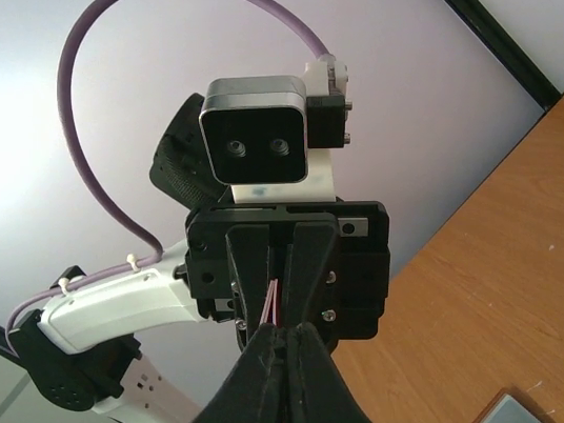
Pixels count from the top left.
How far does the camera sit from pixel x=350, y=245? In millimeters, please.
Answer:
Approximately 207 millimeters.
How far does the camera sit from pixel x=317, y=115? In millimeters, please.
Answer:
Approximately 170 millimeters.
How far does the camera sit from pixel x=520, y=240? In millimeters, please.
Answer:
Approximately 580 millimeters.
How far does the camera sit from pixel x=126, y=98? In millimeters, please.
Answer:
Approximately 691 millimeters.
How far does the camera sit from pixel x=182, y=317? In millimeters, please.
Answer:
Approximately 353 millimeters.
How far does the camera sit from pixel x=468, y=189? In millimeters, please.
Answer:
Approximately 825 millimeters.
